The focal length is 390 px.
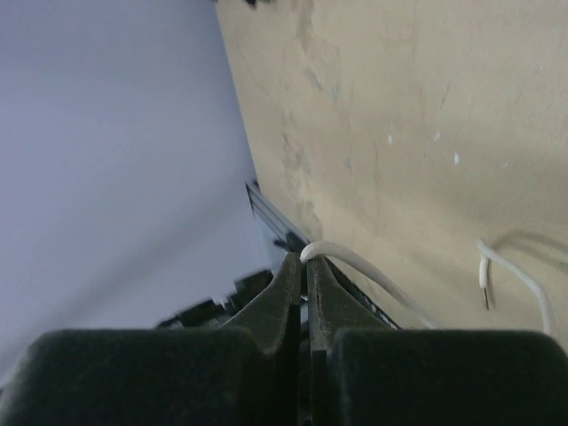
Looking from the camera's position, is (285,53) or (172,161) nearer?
(285,53)

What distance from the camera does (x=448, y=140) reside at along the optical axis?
0.255m

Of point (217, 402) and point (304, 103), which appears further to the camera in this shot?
point (304, 103)

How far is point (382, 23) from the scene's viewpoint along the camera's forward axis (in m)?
0.272

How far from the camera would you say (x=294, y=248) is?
0.653 metres

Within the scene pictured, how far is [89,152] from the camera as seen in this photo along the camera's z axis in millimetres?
671

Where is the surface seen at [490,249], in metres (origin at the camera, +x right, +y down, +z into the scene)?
(0.142, 0.025, 0.256)

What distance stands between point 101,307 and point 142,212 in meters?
0.218

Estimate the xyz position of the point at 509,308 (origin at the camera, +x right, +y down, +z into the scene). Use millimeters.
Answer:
(158, 67, 258)

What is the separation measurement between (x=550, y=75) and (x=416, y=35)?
0.095 metres

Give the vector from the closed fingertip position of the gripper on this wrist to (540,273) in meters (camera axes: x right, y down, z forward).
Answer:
(0.149, 0.020, 0.075)

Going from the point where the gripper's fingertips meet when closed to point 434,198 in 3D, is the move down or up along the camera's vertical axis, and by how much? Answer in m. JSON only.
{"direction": "up", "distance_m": 0.029}

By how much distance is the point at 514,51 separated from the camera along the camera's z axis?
0.190 m

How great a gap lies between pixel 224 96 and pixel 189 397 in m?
0.742

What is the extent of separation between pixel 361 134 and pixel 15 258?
64.6 centimetres

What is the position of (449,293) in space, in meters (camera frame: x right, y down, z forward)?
(0.141, 0.068, 0.318)

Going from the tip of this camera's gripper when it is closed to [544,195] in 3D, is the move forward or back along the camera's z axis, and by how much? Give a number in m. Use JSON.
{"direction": "forward", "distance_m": 0.054}

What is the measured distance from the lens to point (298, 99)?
447 millimetres

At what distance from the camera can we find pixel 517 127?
0.204 metres

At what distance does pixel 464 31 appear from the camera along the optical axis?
0.698 ft

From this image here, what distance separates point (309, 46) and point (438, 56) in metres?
0.172

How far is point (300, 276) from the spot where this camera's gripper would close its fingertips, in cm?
3.4

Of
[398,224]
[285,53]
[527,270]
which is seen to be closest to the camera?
[527,270]

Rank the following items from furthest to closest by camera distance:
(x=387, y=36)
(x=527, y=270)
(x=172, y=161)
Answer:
(x=172, y=161)
(x=387, y=36)
(x=527, y=270)

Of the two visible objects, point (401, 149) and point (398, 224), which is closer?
point (401, 149)

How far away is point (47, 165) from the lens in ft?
2.142

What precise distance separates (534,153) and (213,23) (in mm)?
609
